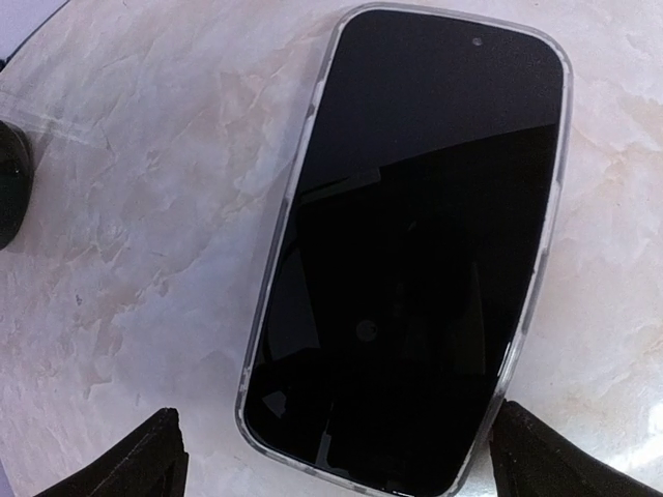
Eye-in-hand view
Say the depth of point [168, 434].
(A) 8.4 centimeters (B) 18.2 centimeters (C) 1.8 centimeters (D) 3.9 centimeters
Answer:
(A) 8.4 centimeters
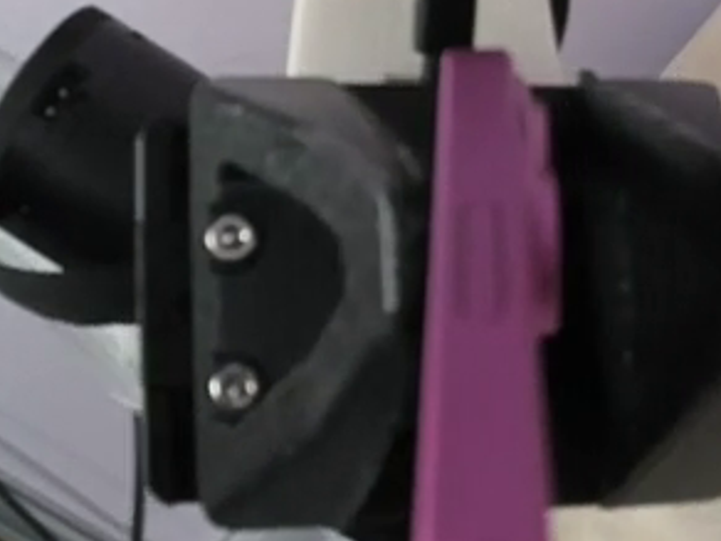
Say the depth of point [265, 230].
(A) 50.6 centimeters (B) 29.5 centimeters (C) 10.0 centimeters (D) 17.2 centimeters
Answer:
(D) 17.2 centimeters
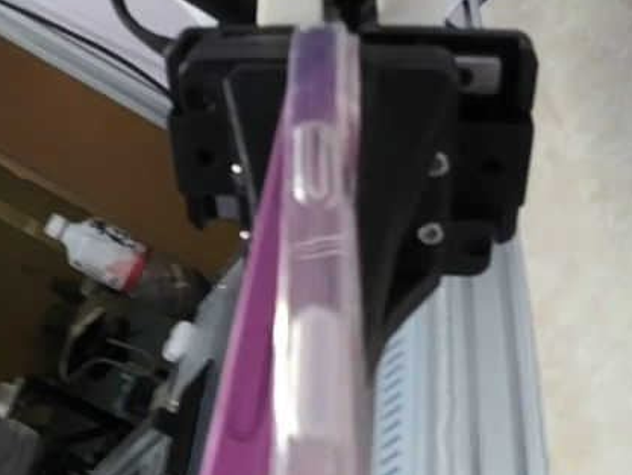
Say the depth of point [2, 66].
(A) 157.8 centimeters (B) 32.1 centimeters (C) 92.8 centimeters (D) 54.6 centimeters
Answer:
(A) 157.8 centimeters
